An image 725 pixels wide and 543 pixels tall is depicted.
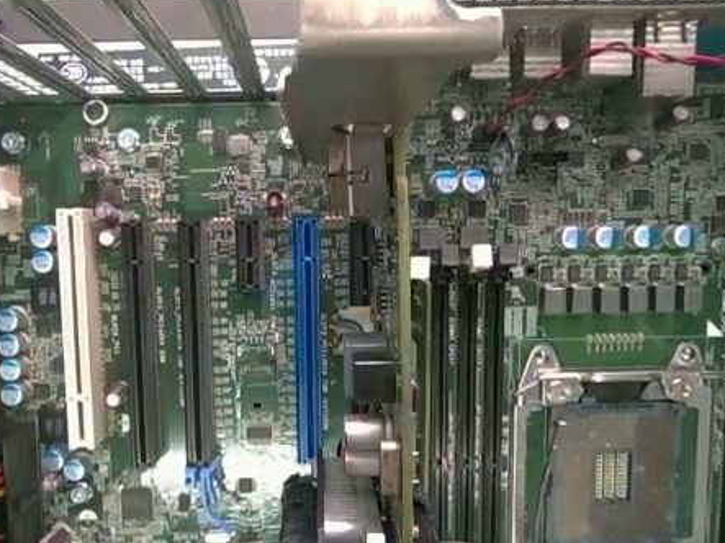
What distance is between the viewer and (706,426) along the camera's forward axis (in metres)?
0.25

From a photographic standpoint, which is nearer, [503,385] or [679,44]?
[679,44]

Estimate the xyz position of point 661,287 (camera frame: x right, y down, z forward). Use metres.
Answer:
(0.109, 0.006, 0.242)

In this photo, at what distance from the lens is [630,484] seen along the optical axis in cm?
25.0

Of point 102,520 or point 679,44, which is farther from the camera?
point 102,520

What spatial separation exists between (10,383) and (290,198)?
0.12 m

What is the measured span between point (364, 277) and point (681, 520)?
157 mm

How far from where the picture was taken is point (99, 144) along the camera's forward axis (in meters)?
0.23

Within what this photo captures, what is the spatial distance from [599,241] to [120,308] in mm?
175

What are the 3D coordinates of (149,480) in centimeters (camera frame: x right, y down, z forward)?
(-8.1, 7.9, 23.6)

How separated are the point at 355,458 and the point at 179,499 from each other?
14.5 cm

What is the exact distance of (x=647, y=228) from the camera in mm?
238

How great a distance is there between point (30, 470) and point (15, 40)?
14.9 centimetres

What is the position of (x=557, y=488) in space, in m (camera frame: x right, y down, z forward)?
(0.074, 0.083, 0.248)

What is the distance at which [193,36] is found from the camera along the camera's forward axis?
16.4cm

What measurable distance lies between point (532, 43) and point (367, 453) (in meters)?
0.16

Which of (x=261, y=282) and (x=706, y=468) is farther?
(x=706, y=468)

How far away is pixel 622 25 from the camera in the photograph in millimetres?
214

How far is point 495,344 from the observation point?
0.791ft

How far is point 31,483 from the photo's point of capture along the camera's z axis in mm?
222

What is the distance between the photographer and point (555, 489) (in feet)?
0.81
